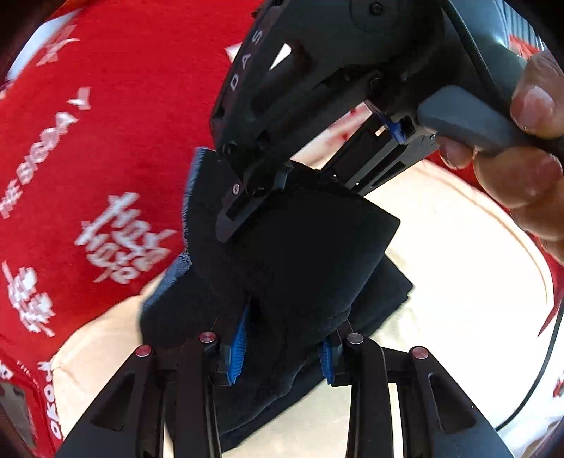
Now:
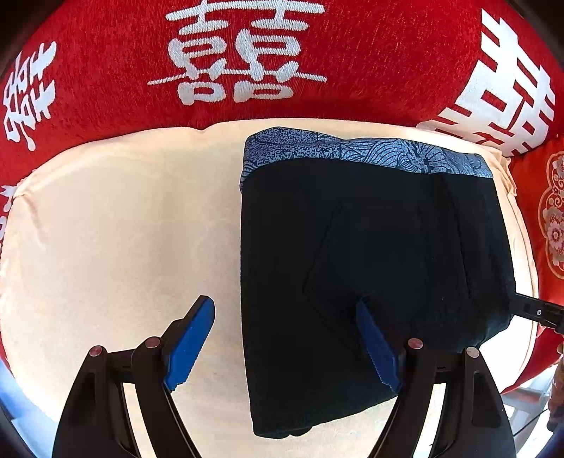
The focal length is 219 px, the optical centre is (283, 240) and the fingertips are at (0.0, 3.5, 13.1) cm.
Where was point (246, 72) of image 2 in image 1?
[136, 253]
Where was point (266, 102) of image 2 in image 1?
[161, 262]
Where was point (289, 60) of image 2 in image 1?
[148, 233]
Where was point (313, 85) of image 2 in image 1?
[172, 237]
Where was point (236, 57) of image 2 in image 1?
[124, 248]
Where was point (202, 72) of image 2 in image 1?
[116, 263]
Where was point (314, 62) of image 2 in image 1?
[160, 225]
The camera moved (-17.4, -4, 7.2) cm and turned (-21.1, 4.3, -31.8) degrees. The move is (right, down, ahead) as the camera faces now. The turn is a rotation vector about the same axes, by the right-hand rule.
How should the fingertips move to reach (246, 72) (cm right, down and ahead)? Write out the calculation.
Same point in image 1: (136, 253)
Lens distortion: too large to triangulate
Depth by eye ~ 17.9 cm
Right of the camera ~ -3.9 cm
Down from the camera ~ -17.8 cm
Offset = (right, down, depth) - fingertips = (-3.9, -17.8, 17.9) - (0.0, 3.5, 13.1) = (-3.9, -21.3, 4.8) cm
Between the fingers? no
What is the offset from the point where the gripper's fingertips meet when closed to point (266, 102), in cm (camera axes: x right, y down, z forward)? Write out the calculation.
Same point in image 1: (161, 262)
Lens distortion: too large to triangulate
Depth by eye ~ 22.0 cm
Right of the camera ~ -2.0 cm
Down from the camera ~ -16.2 cm
Offset = (right, down, depth) - fingertips = (-2.0, -16.2, 22.0) - (0.0, 3.5, 13.1) = (-2.0, -19.7, 8.9) cm
Between the fingers? no
